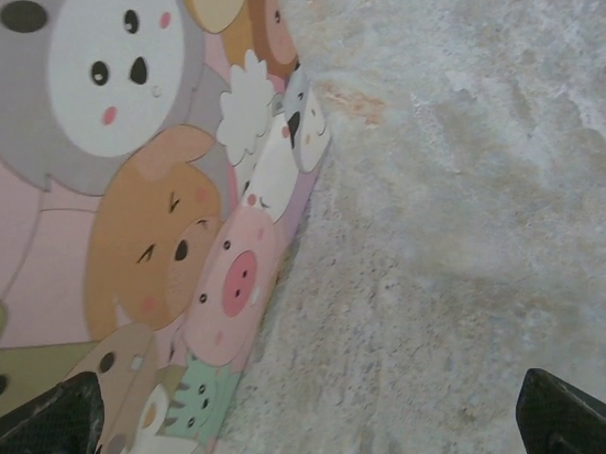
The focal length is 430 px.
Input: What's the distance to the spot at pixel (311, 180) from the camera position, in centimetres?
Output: Approximately 23.8 cm.
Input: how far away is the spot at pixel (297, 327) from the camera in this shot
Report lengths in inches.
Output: Approximately 8.1 in.
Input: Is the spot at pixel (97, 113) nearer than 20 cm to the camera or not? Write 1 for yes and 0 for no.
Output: 1
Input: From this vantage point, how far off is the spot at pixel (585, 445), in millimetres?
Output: Approximately 71 mm.
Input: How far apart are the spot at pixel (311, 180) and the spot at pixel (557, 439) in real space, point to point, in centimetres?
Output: Approximately 17.7 cm.
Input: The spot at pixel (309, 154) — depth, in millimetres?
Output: Approximately 228 mm.
